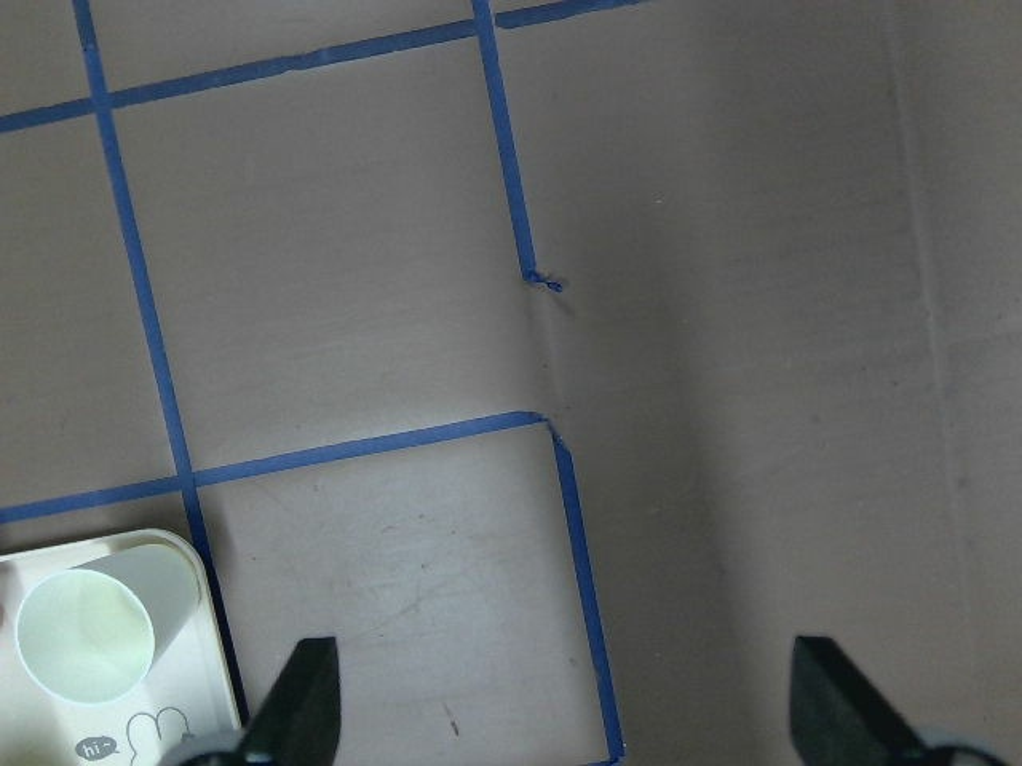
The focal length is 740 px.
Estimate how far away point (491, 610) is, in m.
0.47
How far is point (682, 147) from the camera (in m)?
0.45
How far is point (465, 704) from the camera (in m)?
0.48
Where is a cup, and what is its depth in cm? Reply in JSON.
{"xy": [93, 626], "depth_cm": 44.2}
